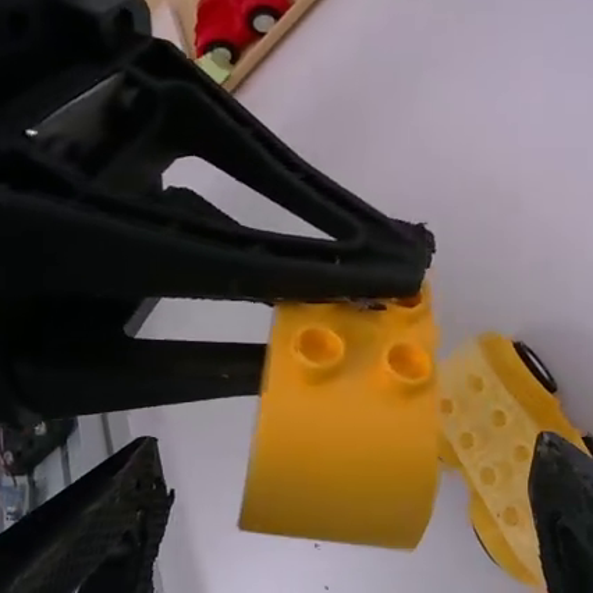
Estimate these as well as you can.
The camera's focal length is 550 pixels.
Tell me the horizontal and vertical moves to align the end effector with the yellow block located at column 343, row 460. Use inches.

0.0 in left and 0.2 in up in the gripper frame.

